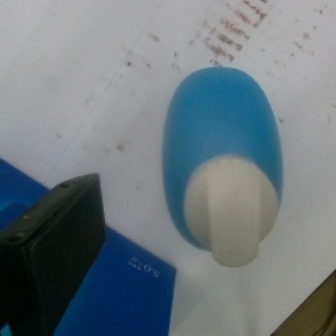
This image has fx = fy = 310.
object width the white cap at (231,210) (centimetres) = 3.2
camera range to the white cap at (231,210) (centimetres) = 9.7
